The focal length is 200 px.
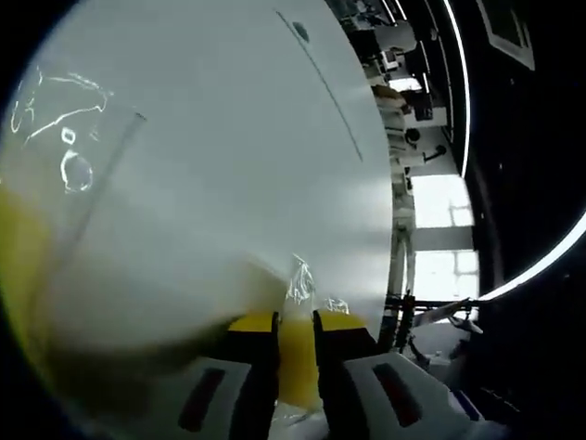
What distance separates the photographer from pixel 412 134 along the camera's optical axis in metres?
2.186

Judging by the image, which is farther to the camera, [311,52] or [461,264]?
[461,264]

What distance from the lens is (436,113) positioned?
4.261 meters

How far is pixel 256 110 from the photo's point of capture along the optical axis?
0.387 feet

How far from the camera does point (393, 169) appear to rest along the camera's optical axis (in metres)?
3.658

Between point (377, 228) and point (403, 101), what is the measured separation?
208.1 cm

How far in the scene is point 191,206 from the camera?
0.270 ft

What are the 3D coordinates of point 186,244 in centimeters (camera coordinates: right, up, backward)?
(-4.8, -1.1, -7.9)

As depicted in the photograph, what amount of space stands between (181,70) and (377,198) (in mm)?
474

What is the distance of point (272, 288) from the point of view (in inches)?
4.95

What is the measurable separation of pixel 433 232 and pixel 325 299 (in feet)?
16.757

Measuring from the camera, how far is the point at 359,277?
296 mm

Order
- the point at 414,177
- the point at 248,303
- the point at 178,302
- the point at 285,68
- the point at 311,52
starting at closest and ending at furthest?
1. the point at 178,302
2. the point at 248,303
3. the point at 285,68
4. the point at 311,52
5. the point at 414,177

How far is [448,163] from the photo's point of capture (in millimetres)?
4250

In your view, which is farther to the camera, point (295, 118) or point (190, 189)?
point (295, 118)

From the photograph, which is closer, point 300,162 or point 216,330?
point 216,330

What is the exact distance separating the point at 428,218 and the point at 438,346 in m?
3.149

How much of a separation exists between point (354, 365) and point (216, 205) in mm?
93

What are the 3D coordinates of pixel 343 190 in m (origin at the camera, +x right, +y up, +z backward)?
(0.064, 0.037, -0.243)

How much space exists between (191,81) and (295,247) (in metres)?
0.134

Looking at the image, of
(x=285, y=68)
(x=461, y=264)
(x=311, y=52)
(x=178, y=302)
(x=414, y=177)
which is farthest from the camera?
(x=414, y=177)

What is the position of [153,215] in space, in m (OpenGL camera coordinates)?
(-0.058, 0.002, -0.067)

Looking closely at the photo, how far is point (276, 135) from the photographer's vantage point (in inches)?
5.34
